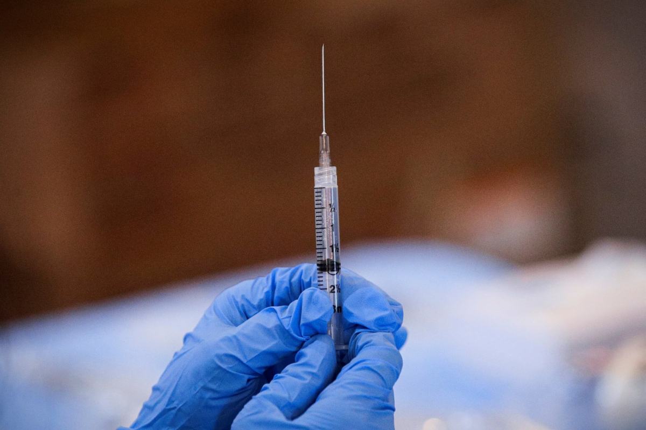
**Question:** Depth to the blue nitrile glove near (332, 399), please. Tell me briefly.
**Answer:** 0.237m.

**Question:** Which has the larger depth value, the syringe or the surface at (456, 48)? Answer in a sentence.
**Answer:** The surface at (456, 48) lies farther out.

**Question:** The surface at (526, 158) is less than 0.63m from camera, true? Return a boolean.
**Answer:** True

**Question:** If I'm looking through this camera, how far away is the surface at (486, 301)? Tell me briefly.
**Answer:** 0.373m.

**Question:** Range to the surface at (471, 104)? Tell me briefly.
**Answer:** 0.379m, roughly.

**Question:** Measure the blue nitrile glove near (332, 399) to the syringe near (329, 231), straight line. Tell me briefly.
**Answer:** Approximately 0.068m.

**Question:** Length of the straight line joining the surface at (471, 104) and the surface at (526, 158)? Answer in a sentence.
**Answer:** It's about 0.043m.

